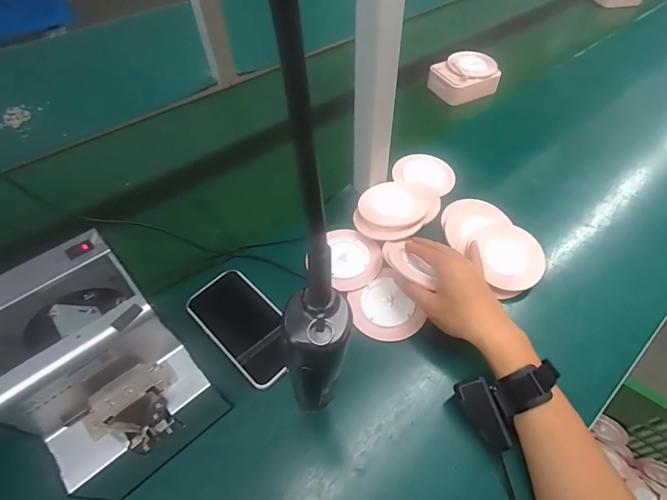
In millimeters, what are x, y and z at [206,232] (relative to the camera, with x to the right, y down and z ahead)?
(-200, -28, 634)

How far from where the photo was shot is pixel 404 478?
0.397 meters

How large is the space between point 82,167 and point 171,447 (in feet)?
1.632

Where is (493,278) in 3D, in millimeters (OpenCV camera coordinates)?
(211, 37, 486)

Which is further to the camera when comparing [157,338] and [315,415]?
[315,415]

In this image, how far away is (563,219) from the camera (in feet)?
4.598

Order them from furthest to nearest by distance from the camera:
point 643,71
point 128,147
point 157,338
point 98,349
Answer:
1. point 643,71
2. point 128,147
3. point 157,338
4. point 98,349

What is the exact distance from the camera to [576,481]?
1.100 ft

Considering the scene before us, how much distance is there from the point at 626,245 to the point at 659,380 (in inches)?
17.93

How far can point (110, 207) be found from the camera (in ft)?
1.951

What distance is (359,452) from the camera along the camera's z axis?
1.382ft

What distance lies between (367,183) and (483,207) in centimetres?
17.4

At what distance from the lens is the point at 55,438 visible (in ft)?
1.089

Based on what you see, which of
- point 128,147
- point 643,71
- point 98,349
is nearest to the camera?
point 98,349

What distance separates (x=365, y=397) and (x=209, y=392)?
0.171 m

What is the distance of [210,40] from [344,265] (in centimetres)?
51.6

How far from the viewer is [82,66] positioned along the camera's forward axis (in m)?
0.952

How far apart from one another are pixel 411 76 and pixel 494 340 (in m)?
0.617

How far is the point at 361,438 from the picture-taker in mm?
427

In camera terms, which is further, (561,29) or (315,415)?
(561,29)

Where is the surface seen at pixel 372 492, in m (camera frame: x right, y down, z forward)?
(0.043, 0.255, 0.400)

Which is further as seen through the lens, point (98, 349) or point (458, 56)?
point (458, 56)

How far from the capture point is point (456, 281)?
405 millimetres
